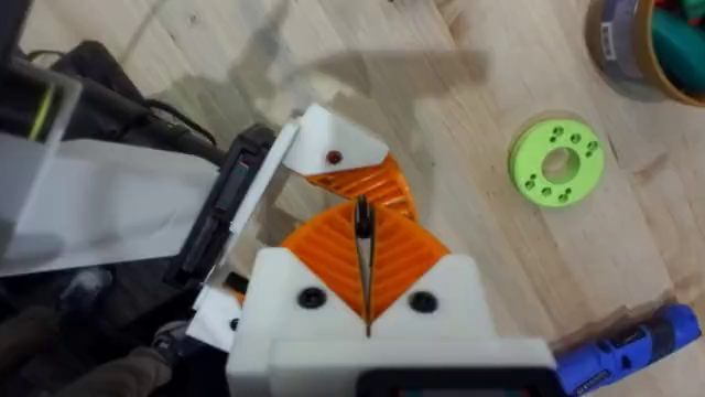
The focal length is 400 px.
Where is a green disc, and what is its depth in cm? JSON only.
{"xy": [556, 158], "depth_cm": 41.2}
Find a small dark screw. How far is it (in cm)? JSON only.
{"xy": [312, 297], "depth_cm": 14.1}
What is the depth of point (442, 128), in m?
0.407
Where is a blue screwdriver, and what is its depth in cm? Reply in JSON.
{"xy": [608, 358], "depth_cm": 44.0}
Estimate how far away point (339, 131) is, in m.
0.229
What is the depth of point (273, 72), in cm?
39.3
